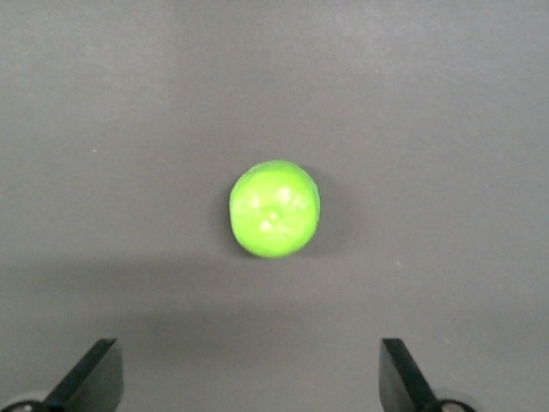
what is distance of the apple at (275, 209) to the camera
[centimetres]
33.1 centimetres
what is distance of the spot at (270, 56) to the camera
[centimetres]
37.3 centimetres
what is distance of the spot at (416, 329) to the camera
[centimetres]
40.6 centimetres
what is distance of the spot at (433, 366) to the camera
[centimetres]
41.1 centimetres
what is distance of the spot at (60, 319) to the camera
[centimetres]
41.4 centimetres
what is distance of the spot at (78, 10) to the camera
[centimetres]
37.1 centimetres
